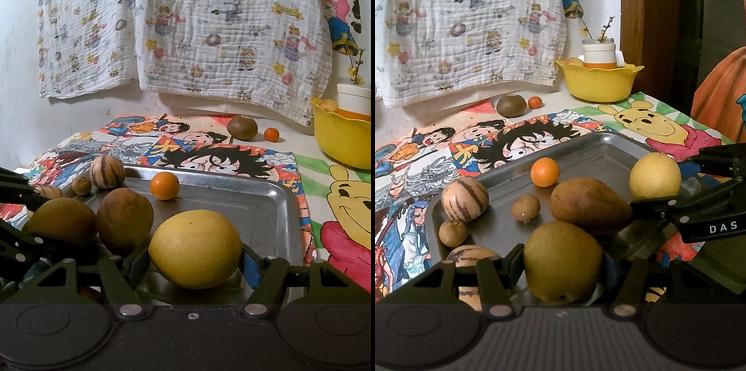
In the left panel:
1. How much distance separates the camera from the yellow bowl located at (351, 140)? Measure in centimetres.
27.5 centimetres
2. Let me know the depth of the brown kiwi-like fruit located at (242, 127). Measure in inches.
16.5 inches
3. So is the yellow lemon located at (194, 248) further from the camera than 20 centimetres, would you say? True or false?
false
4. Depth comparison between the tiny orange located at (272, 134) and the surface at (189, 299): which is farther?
the tiny orange located at (272, 134)
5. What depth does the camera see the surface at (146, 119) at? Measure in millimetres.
594 millimetres
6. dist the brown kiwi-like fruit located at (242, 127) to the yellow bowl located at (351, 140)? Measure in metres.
0.221 metres
